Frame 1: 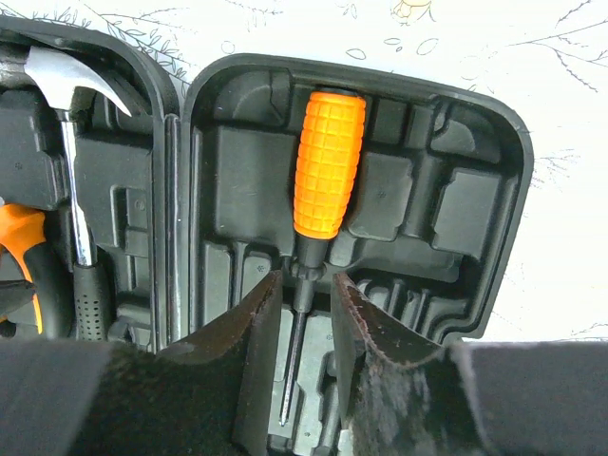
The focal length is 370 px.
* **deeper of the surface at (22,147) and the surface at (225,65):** The surface at (22,147).
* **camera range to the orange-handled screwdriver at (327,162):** 6.0 inches.
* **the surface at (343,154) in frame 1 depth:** 6.0 inches.
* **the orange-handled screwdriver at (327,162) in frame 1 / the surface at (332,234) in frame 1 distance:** 1.4 inches.
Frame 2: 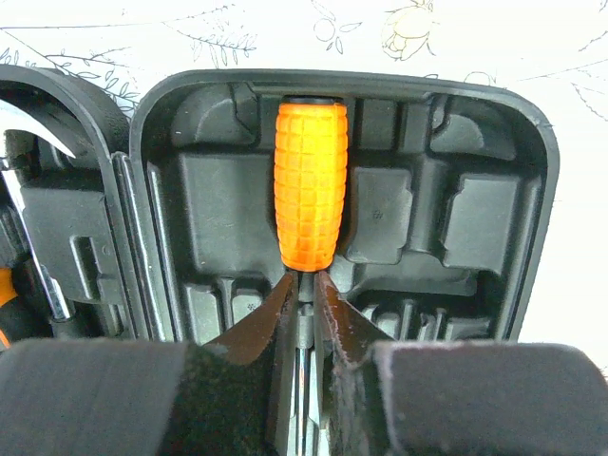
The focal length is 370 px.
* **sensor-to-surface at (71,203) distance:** 5.8 inches.
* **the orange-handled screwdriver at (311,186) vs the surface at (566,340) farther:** The surface at (566,340).
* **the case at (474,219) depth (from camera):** 5.3 inches.
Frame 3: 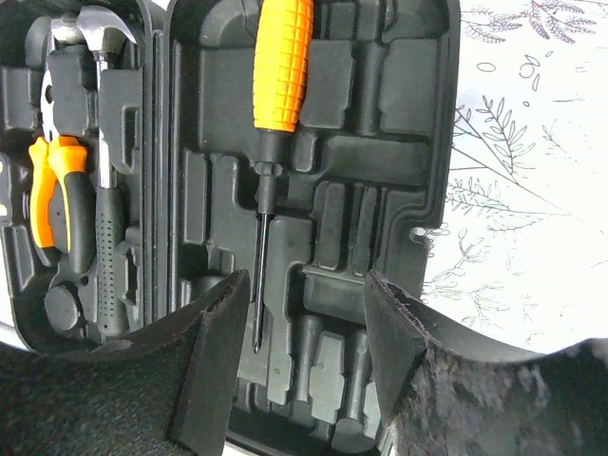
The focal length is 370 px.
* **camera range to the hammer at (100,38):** 8.5 inches.
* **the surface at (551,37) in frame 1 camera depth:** 6.1 inches.
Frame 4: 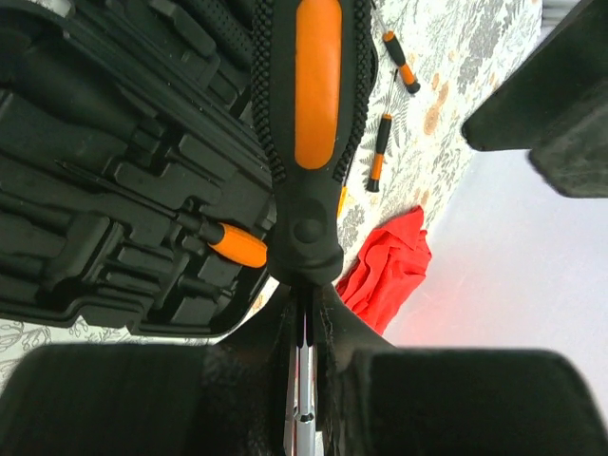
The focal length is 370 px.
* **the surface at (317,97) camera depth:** 3.3 inches.
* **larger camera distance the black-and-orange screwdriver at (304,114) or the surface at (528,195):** The surface at (528,195).
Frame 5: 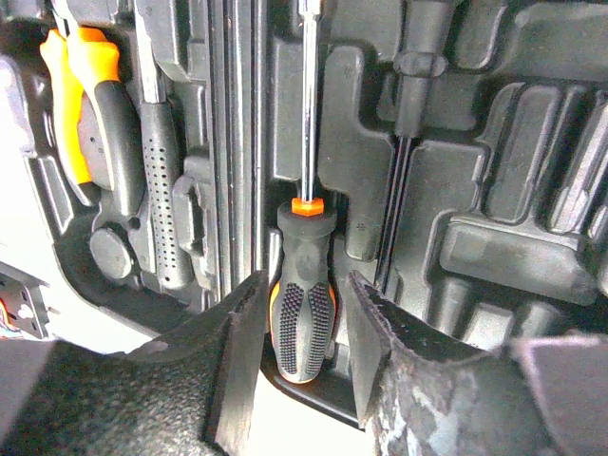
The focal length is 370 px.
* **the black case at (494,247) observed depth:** 5.4 inches.
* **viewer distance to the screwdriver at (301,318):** 6.7 inches.
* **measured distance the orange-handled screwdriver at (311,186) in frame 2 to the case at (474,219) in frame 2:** 2.4 inches.
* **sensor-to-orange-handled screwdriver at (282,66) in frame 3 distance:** 6.6 inches.
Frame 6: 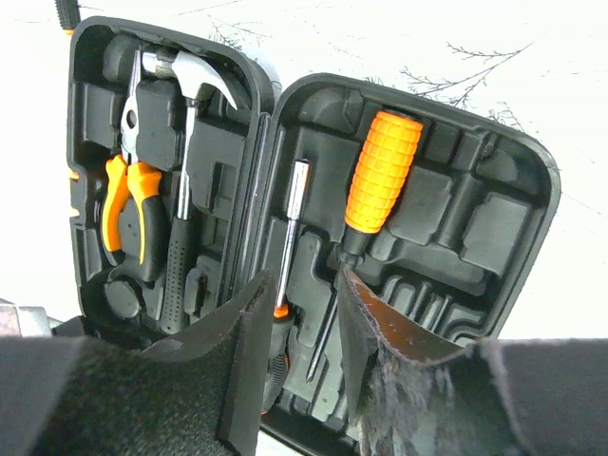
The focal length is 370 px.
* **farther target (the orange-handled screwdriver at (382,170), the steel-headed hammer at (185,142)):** The steel-headed hammer.
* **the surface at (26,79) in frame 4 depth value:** 6.9 inches.
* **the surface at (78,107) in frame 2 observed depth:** 4.9 inches.
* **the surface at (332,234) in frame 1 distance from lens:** 6.7 inches.
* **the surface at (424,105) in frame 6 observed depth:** 6.6 inches.
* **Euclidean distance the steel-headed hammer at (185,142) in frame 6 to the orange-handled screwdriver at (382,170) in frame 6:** 5.0 inches.
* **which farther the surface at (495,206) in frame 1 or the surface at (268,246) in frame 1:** The surface at (268,246) in frame 1.
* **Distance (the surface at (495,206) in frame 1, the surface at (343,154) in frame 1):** 2.7 inches.
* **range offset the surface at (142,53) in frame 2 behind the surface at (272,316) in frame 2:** 2.0 inches.
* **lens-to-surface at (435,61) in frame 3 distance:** 5.9 inches.
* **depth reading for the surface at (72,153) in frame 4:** 7.9 inches.
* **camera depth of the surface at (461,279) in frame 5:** 5.8 inches.
